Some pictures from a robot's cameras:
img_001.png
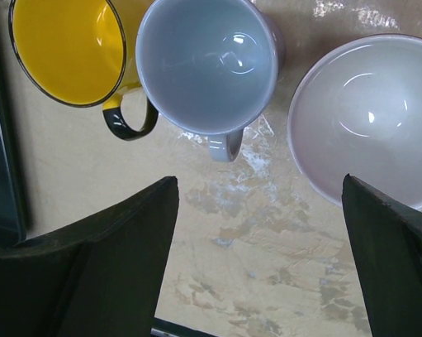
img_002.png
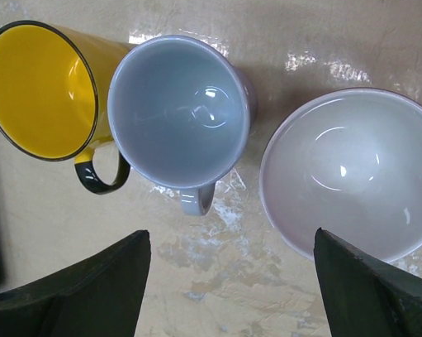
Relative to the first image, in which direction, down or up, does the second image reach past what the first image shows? up
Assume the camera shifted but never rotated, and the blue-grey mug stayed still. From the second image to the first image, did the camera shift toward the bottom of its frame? yes
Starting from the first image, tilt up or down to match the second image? up
